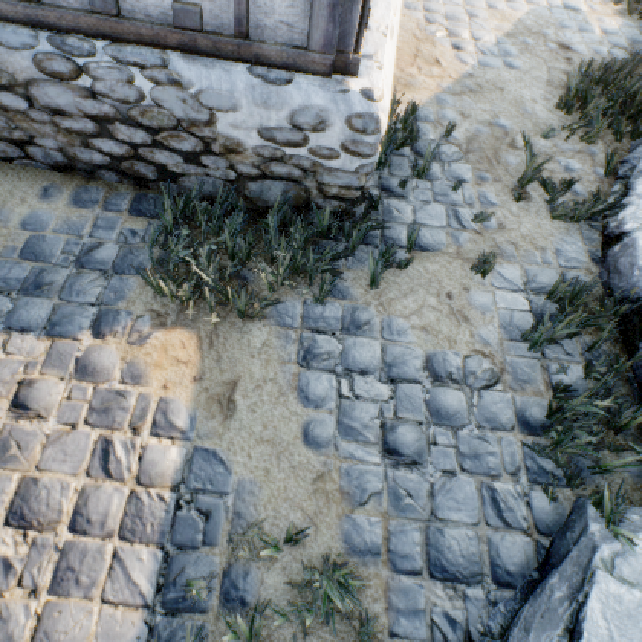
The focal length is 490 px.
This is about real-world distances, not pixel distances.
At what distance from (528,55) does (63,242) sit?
15.9 ft

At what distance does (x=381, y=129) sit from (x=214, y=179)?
1193mm

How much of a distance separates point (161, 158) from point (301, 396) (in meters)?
1.86

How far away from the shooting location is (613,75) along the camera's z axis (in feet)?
15.5

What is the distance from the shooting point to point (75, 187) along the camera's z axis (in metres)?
3.38

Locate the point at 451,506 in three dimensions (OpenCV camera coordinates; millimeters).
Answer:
(649, 925, 2591)

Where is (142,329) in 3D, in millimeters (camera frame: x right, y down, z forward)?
(-1071, 42, 2867)

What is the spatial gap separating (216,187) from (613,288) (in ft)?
9.16

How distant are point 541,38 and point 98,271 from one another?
17.0 ft

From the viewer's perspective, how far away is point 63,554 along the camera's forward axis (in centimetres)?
224

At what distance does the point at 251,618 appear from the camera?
2.05 m

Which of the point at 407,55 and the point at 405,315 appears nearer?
the point at 405,315

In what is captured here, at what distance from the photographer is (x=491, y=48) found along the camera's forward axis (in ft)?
16.6

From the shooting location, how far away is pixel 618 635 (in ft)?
7.06

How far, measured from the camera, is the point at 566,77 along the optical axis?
4.90 meters

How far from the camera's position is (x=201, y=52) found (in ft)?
8.81

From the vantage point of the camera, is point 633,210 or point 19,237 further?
point 633,210

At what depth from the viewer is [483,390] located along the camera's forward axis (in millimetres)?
2957

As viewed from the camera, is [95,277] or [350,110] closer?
[350,110]

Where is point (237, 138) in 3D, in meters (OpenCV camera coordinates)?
(-0.53, -1.15, 2.96)

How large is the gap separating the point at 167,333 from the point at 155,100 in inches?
55.6

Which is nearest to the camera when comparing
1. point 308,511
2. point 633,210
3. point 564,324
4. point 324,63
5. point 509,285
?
point 308,511

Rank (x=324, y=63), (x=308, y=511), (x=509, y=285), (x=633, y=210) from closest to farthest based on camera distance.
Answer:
1. (x=308, y=511)
2. (x=324, y=63)
3. (x=509, y=285)
4. (x=633, y=210)
